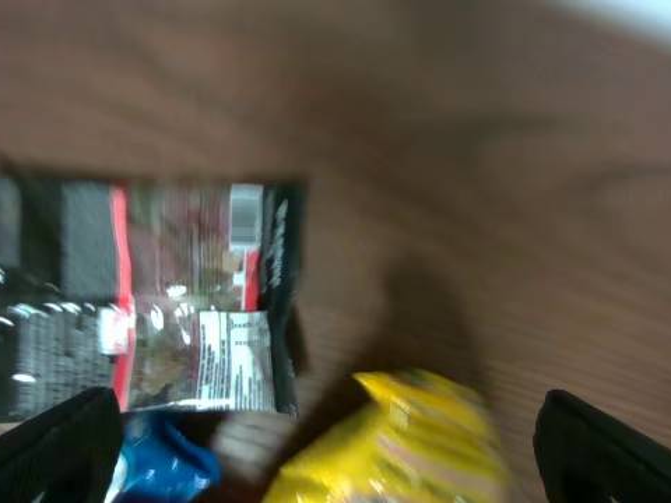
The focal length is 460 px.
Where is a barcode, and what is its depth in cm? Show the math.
Location: (245, 193)
Edge pixels: (244, 248), (246, 185)
Size in the image = √((246 - 244)² + (248 - 185)²) = 63 px
Real size ≈ 3.2 cm
Distance = focal length · real size / size in the image = 460 · 3.2 / 63 = 23.4 cm
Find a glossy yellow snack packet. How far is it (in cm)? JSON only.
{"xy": [410, 452], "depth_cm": 16.9}
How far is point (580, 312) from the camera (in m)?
0.25
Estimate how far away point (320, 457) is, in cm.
19.6
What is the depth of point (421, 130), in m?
0.24
